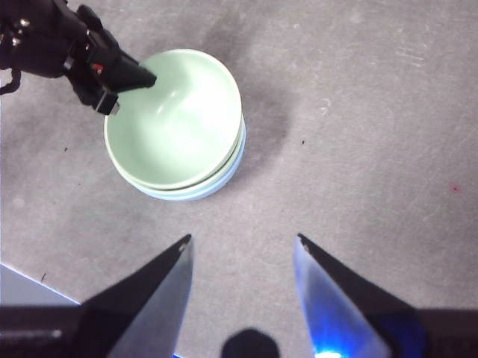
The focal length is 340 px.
The green bowl located at x=172, y=134 lies ahead of the gripper tips, along the gripper axis, by 25 centimeters.
I need to move sideways to line up with the green bowl located at x=172, y=134, and the move is 8 centimeters to the left.
